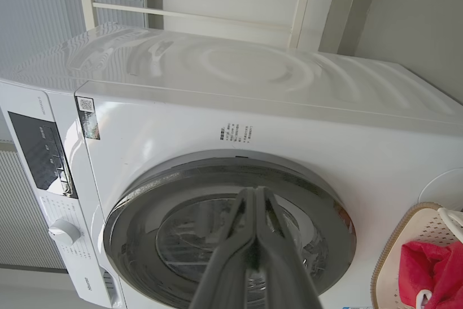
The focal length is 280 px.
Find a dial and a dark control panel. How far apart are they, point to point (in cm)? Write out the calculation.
Dial: at (64, 232), depth ~ 53.5 cm
Dark control panel: at (41, 153), depth ~ 44.8 cm
Offset in the image plane ~ 14.7 cm
Depth offset = 53.5 - 44.8 = 8.7 cm
Straight-line distance = sqrt(offset in the image plane**2 + depth offset**2) = sqrt(14.7**2 + 8.7**2) = 17.1 cm
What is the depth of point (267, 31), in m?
1.234
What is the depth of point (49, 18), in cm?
112.8
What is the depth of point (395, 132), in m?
0.423
